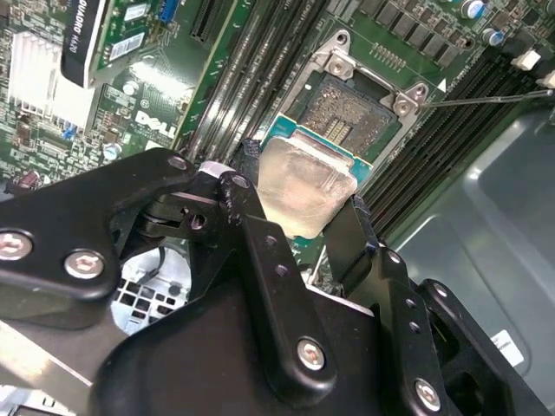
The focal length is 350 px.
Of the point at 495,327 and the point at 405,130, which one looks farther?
the point at 405,130

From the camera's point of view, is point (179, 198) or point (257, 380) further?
point (179, 198)

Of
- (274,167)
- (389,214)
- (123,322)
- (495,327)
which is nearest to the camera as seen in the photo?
(274,167)

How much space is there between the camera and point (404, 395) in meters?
0.06

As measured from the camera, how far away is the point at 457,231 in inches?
8.52

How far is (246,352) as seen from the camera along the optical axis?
0.06 m

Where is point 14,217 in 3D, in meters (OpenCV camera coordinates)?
(-0.047, 0.002, 0.061)

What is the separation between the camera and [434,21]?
0.18 m

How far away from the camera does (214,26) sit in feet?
0.59

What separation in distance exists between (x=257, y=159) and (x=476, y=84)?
146 mm

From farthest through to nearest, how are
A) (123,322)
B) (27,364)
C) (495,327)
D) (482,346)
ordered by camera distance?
(123,322) > (495,327) > (482,346) > (27,364)

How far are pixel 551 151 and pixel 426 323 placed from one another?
15.8 centimetres

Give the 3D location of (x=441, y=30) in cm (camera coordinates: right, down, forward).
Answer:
(8.8, -9.3, 18.0)

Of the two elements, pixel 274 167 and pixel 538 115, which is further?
pixel 538 115

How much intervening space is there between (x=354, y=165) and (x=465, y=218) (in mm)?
116

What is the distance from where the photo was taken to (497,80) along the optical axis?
192 mm

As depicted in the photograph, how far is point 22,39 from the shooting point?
0.588 ft

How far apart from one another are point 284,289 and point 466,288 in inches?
6.41

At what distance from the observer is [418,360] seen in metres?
0.07

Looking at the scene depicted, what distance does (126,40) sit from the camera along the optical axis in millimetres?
142

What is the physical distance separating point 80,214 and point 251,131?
155 millimetres

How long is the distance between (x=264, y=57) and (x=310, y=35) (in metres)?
0.03

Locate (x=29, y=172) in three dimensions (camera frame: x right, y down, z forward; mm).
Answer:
(-170, -23, 235)
